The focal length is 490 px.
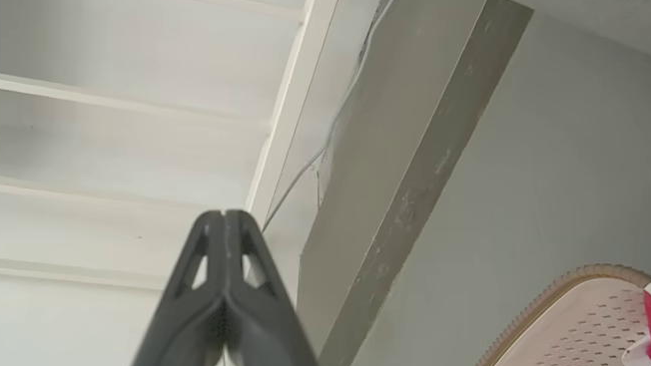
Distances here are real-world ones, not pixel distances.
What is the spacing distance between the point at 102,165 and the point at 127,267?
0.781 feet

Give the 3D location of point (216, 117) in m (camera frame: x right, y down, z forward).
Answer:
(-0.186, -0.113, 0.825)

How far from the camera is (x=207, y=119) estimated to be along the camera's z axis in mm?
821

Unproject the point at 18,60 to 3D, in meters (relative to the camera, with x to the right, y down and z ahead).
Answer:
(-0.620, -0.255, 0.889)

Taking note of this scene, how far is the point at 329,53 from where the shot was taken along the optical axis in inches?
40.60

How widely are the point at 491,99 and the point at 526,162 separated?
0.118 meters

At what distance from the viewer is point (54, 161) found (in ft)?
3.180

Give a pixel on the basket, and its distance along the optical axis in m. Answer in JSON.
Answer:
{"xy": [558, 348], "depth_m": 0.472}

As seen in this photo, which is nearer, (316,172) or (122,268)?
(122,268)

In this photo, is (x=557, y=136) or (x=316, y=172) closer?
(x=557, y=136)

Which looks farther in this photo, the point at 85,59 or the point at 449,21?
the point at 85,59

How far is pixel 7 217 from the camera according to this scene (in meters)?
0.899

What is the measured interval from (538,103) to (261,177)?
44.1 centimetres

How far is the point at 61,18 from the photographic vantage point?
2.873 feet

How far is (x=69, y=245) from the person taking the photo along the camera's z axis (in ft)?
3.094

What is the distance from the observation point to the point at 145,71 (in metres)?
0.979

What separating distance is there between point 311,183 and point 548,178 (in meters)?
0.603

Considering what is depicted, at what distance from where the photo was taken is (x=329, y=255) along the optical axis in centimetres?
100.5
